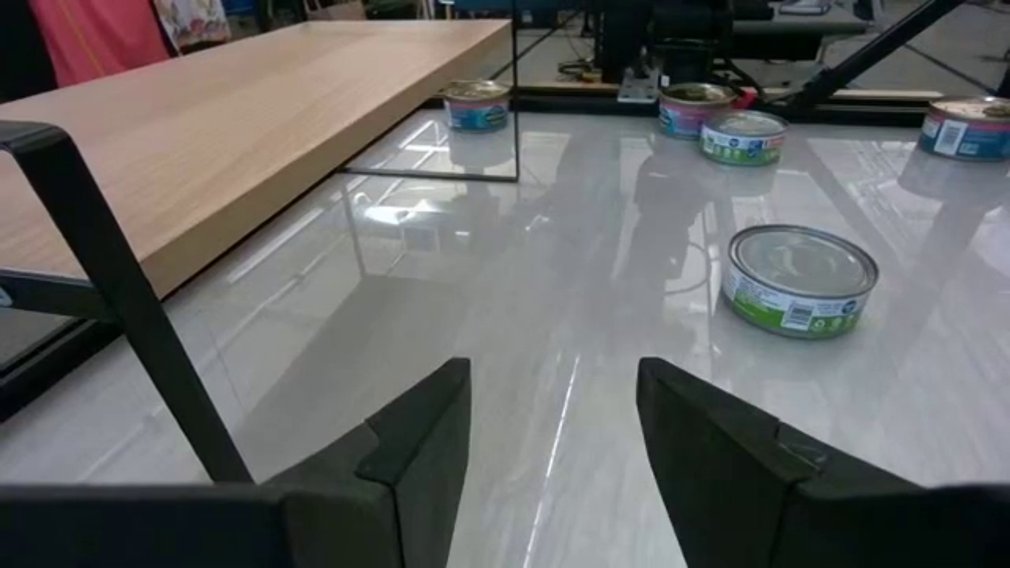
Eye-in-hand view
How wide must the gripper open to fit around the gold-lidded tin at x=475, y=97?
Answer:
Width-wise, the gold-lidded tin at x=475, y=97 comes in at 7.7 cm.
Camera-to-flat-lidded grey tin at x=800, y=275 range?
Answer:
From where the picture was taken, the flat-lidded grey tin at x=800, y=275 is about 30.8 cm away.
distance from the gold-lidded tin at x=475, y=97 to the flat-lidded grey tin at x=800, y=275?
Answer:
The real-world distance between the gold-lidded tin at x=475, y=97 and the flat-lidded grey tin at x=800, y=275 is approximately 45.2 cm.
